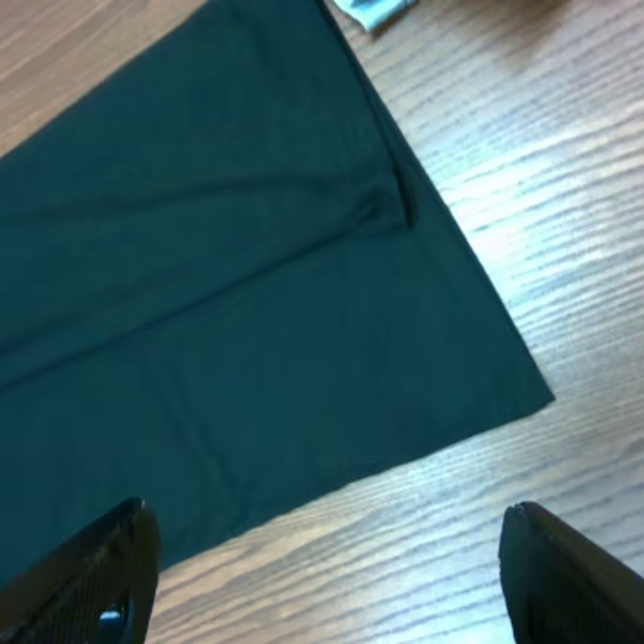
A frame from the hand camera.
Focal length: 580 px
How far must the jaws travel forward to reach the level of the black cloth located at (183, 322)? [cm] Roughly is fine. 27
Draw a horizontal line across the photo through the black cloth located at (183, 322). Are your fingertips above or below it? below
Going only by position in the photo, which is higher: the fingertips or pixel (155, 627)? the fingertips
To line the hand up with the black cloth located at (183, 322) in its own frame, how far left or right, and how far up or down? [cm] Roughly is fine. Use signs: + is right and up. (-10, -9)
